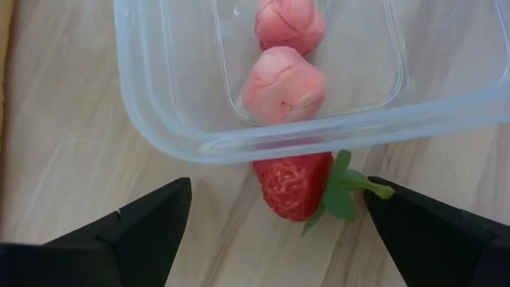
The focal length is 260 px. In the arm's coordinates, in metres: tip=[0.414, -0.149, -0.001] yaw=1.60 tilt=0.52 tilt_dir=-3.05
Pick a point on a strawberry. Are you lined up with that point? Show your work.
Strawberry: at (296, 185)
Going straight down, the gripper lands at: (280, 191)
Gap right in the image ≈ 0.005 m
Gap up in the image ≈ 0.002 m
Image right, in the arm's axes = (cos(yaw), sin(yaw)) = (cos(1.60), sin(1.60)) = (-0.029, 1.000)
Image up, in the arm's axes = (-sin(yaw), cos(yaw)) = (-1.000, -0.029)
Move = gap right · image right + gap up · image up = 0.005 · (-0.029, 1.000) + 0.002 · (-1.000, -0.029) = (-0.002, 0.005) m
Goal = tip + move = (0.414, -0.149) + (-0.002, 0.005) = (0.412, -0.144) m
Distance to move = √((-0.002)² + 0.005²) = 0.005 m
Lined up (within 0.02 m)? 0.005 < 0.02, so yes
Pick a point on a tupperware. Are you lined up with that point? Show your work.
Tupperware: at (172, 131)
Going straight down, the gripper lands at: (280, 191)
Gap right in the image ≈ -0.049 m
Gap up in the image ≈ 0.028 m
Image right, in the arm's axes = (cos(yaw), sin(yaw)) = (cos(1.60), sin(1.60)) = (-0.029, 1.000)
Image up, in the arm's axes = (-sin(yaw), cos(yaw)) = (-1.000, -0.029)
Move = gap right · image right + gap up · image up = -0.049 · (-0.029, 1.000) + 0.028 · (-1.000, -0.029) = (-0.027, -0.050) m
Goal = tip + move = (0.414, -0.149) + (-0.027, -0.050) = (0.387, -0.199) m
Distance to move = √((-0.027)² + (-0.050)²) = 0.057 m
Lined up (within 0.02 m)? 0.057 ≥ 0.02, so no
